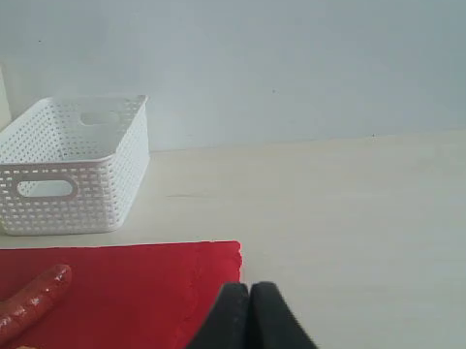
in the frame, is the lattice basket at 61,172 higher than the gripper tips yes
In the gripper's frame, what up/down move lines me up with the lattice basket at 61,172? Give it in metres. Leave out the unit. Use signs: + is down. 0.079
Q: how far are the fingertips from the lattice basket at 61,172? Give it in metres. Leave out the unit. 0.399
